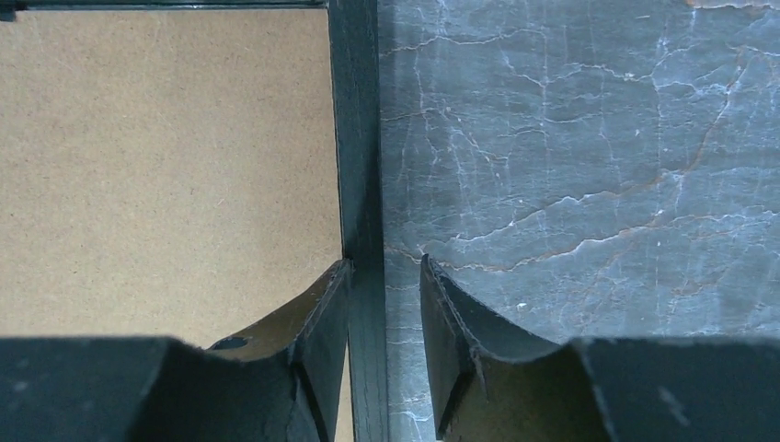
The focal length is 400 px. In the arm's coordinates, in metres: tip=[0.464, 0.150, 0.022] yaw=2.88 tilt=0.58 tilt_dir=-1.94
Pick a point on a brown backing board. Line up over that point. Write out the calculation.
Brown backing board: at (169, 186)
Where the gripper would land: (382, 255)
Error right in the image ≈ -0.076 m
Error up in the image ≈ 0.031 m
Image right, in the arm's axes = (cos(yaw), sin(yaw)) = (cos(2.88), sin(2.88)) = (-0.966, 0.259)
Image up, in the arm's axes = (-sin(yaw), cos(yaw)) = (-0.259, -0.966)
Move = error right × image right + error up × image up = -0.076 × (-0.966, 0.259) + 0.031 × (-0.259, -0.966) = (0.065, -0.050) m
Goal = tip + move = (0.464, 0.150) + (0.065, -0.050) = (0.529, 0.100) m
Distance to move = √(0.065² + (-0.050)²) = 0.082 m
Already lined up (within 0.02 m)? 0.082 ≥ 0.02, so no
